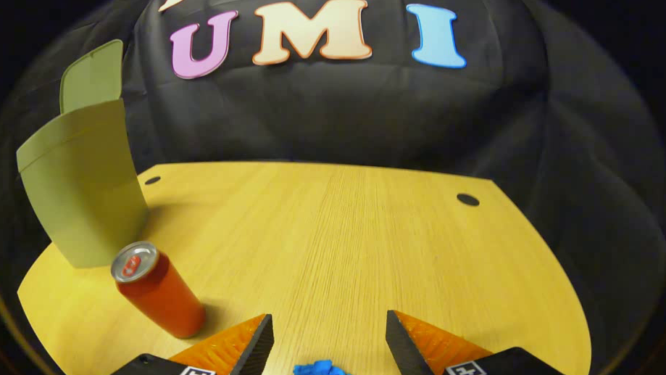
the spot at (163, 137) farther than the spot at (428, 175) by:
6.3 inches
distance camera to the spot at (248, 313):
8.6 inches
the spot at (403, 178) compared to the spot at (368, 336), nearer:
the spot at (368, 336)
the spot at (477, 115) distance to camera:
24.1 inches
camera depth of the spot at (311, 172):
24.0 inches
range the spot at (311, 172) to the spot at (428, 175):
12.3 inches
